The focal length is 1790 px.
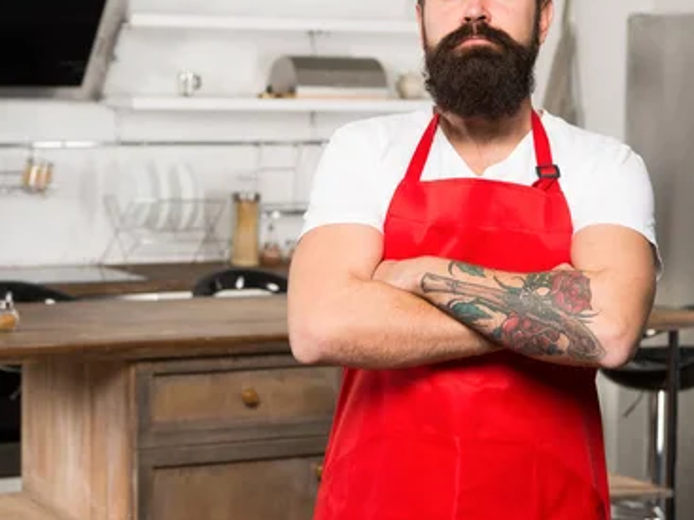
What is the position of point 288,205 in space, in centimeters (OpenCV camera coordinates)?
(-24, -22, 729)

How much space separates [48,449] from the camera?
451 cm

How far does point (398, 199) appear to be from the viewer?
2541 mm

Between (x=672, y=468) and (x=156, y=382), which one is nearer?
(x=156, y=382)

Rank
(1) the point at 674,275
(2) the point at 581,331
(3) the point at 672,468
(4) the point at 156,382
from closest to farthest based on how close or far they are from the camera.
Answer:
1. (2) the point at 581,331
2. (4) the point at 156,382
3. (3) the point at 672,468
4. (1) the point at 674,275

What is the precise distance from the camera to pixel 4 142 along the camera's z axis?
6745 mm

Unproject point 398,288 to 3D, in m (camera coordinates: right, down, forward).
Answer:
(0.07, 0.04, 2.49)

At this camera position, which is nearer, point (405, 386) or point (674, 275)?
point (405, 386)

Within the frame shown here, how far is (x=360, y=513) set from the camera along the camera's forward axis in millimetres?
2509

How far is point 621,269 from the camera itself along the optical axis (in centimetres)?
246

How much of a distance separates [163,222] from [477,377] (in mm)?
4486

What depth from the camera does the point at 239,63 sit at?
717cm

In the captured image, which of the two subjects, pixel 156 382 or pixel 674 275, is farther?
pixel 674 275

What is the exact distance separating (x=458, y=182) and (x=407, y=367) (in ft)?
0.88

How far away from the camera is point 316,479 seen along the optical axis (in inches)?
170

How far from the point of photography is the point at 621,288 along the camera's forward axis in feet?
8.03

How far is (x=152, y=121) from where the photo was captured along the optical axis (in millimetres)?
7017

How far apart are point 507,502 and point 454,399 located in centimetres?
16

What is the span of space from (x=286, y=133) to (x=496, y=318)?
4926mm

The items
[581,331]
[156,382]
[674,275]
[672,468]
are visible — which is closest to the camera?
[581,331]

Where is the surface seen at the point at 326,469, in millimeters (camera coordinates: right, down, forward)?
(-30, 304, 2597)

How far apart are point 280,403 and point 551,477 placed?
6.08ft

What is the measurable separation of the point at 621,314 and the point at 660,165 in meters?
3.95
